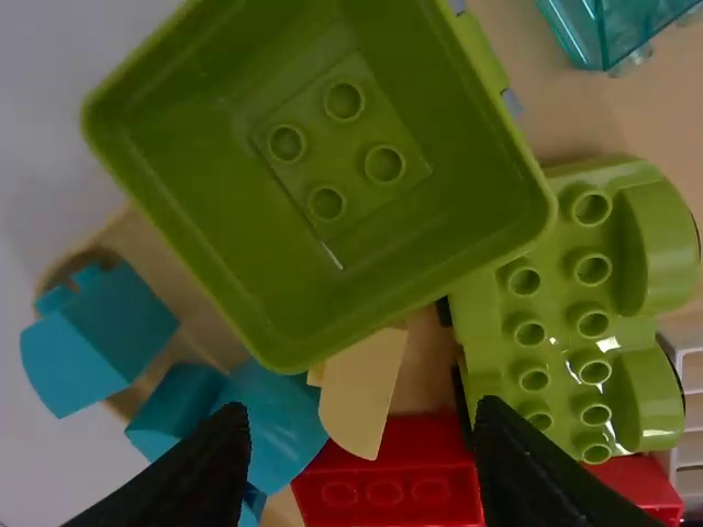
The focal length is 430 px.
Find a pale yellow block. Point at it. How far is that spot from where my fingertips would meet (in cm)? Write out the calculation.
Where the fingertips would meet: at (363, 423), depth ≈ 9.5 cm
Pale yellow block: at (363, 372), depth ≈ 12.1 cm
Forward = object depth - fingertip depth = 12.1 - 9.5 = 2.6 cm
Right of the fingertips ≈ 0.0 cm
Down from the fingertips ≈ -0.5 cm
Distance = sqrt(forward^2 + right^2 + down^2) = sqrt(2.6^2 + 0.0^2 + (-0.5)^2) = 2.6 cm
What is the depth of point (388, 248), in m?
0.11
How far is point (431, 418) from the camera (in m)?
0.16
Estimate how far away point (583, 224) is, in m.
0.11
